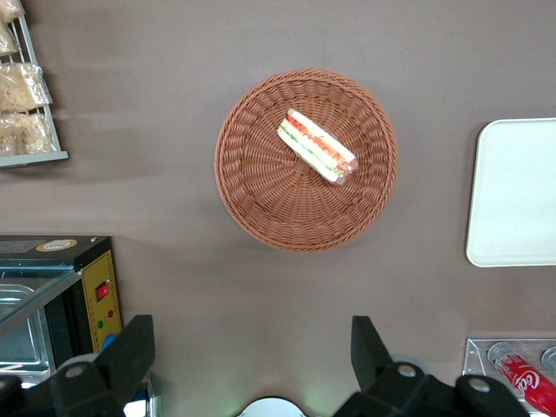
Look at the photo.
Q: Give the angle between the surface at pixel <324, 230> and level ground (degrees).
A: 46
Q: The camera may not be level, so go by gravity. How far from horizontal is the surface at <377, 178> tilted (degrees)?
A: 56
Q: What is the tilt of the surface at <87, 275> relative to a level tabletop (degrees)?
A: 88
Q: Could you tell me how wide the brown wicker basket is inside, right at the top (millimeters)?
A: 274
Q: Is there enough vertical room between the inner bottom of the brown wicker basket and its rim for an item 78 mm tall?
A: No.
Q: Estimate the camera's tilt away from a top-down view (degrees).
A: 14
